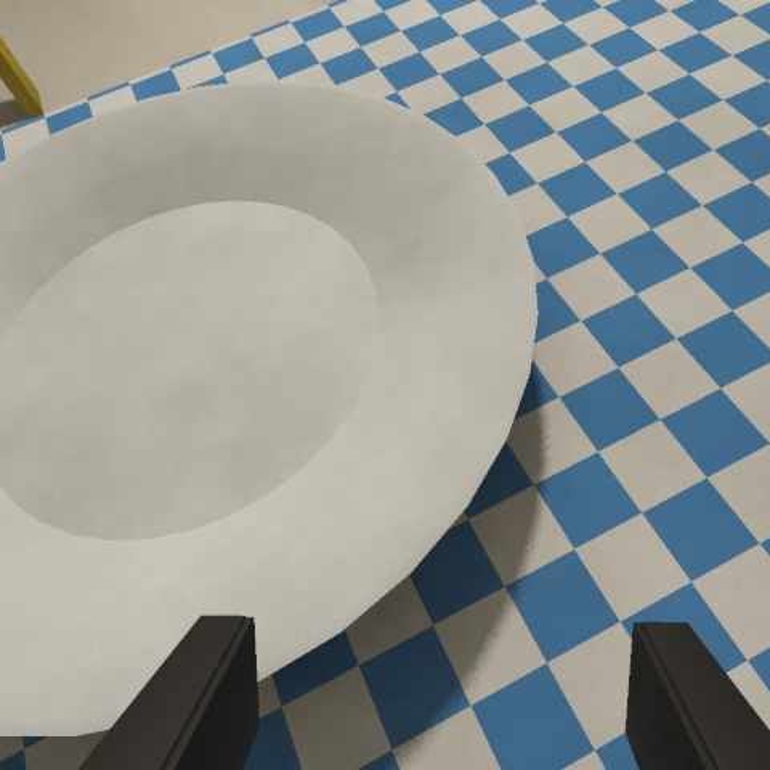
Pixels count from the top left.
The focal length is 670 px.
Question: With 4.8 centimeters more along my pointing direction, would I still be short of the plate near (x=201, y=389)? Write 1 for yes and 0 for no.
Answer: 1

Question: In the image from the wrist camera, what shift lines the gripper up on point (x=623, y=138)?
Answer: Right: 6.2 centimeters, up: 9.1 centimeters.

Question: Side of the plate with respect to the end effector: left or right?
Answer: Left.

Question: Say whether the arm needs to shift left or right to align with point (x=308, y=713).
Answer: Left.

